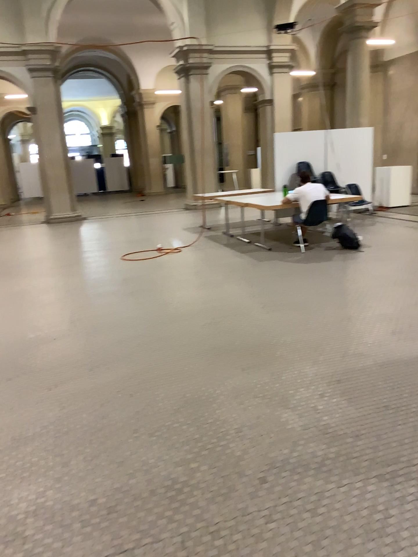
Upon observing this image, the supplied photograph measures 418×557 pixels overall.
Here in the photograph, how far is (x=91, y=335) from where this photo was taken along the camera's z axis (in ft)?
13.9

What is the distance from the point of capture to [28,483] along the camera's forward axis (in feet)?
7.60

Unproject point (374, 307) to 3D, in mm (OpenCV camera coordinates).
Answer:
(1599, 331, 4445)

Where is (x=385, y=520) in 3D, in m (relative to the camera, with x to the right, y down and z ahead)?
(0.74, 1.03, 1.93)

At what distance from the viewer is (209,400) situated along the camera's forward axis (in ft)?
9.78

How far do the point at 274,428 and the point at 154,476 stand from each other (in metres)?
0.73

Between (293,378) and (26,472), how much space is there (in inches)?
69.3

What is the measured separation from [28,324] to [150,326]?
128cm

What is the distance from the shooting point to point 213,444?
2521 mm

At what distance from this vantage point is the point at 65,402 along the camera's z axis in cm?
309

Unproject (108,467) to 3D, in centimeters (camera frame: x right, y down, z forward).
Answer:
(-51, 101, 239)

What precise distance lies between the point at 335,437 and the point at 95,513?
1.28 metres

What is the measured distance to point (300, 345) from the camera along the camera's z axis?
3734mm

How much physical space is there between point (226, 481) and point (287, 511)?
0.34 m

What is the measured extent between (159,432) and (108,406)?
1.62ft

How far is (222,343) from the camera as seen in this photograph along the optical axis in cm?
387

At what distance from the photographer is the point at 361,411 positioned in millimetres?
2736

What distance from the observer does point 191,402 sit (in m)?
2.97
